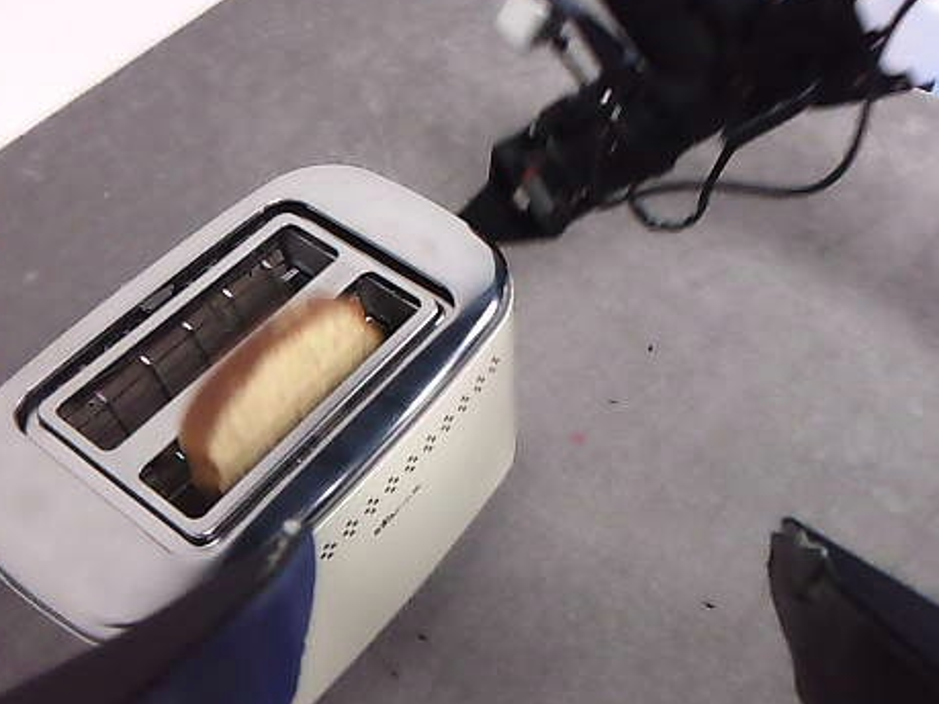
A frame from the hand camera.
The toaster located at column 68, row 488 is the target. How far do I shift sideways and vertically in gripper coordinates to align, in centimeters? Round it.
19 cm left, then 11 cm down.

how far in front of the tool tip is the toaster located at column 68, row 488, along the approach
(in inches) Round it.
Around 9 in.

